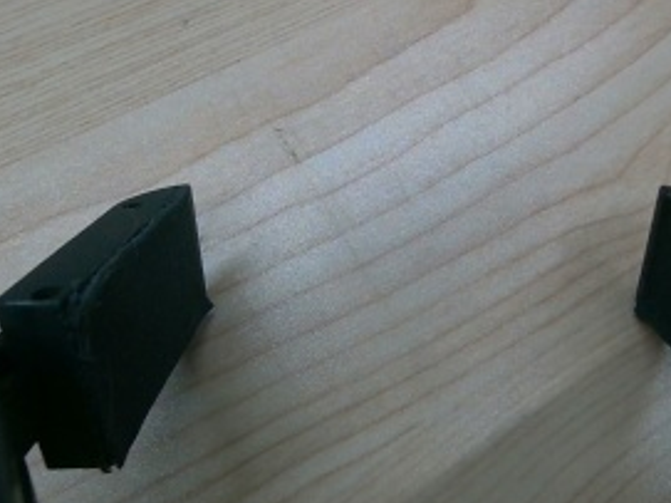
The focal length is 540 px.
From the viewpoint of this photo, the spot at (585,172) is 113 millimeters away.
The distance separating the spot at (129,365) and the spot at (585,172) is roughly 96 millimeters.
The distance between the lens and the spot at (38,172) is 123 millimeters.
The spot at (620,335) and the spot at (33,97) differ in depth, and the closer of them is the spot at (620,335).
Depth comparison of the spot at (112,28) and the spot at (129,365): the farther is the spot at (112,28).
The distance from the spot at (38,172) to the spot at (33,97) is 21 millimeters.
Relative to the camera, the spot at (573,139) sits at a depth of 116 millimeters.
